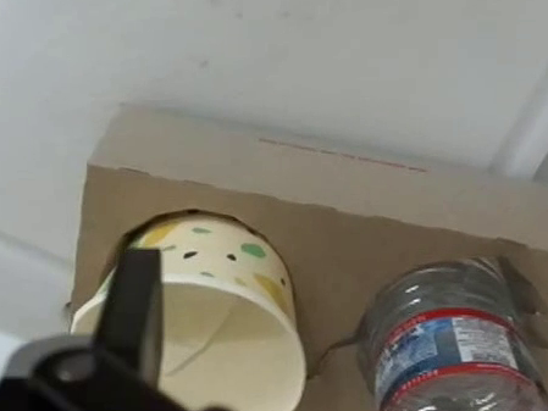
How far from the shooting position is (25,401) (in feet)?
0.369

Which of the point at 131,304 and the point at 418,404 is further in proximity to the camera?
the point at 418,404

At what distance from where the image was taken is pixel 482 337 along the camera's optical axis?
0.331m

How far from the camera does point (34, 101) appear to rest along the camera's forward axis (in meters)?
0.421

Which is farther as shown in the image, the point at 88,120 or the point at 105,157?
the point at 88,120

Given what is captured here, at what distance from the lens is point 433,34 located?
1.320 ft

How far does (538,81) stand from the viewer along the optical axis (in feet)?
1.351

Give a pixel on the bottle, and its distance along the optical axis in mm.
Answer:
(461,367), 315 mm

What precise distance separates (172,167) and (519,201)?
154 mm

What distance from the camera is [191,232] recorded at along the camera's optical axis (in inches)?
13.82

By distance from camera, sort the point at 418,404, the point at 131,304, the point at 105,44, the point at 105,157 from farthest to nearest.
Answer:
the point at 105,44 > the point at 105,157 > the point at 418,404 > the point at 131,304

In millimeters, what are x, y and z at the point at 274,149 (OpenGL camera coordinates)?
(0, 25, -400)

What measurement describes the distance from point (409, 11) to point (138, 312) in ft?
0.975

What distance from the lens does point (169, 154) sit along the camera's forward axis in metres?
0.373

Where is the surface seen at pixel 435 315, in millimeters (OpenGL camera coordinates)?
(61, -42, -344)

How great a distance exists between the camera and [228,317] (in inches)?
14.87

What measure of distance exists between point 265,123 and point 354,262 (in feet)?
0.299

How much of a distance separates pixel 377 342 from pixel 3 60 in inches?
8.46
